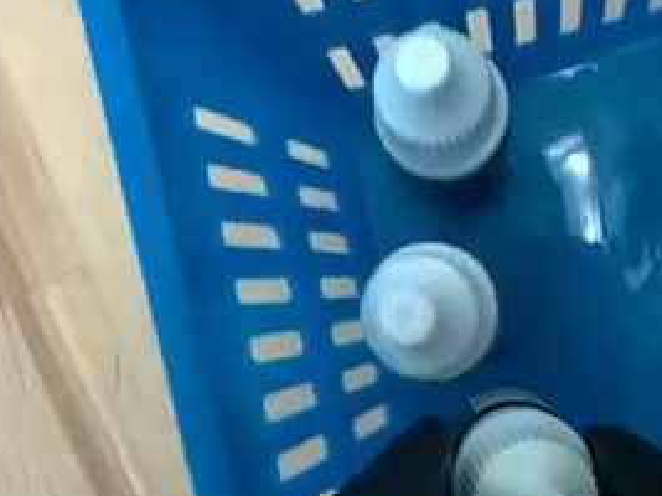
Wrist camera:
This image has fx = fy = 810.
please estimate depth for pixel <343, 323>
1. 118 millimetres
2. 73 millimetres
1
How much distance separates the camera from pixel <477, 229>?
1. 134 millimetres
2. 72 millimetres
1
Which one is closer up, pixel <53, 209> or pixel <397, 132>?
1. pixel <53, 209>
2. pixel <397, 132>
2
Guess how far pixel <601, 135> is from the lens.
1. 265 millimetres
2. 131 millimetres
2
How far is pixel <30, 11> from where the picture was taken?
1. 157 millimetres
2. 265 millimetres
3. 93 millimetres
1
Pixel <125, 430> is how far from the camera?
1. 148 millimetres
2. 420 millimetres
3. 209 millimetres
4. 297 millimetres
1
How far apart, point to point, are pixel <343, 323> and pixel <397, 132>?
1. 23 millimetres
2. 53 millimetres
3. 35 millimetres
3
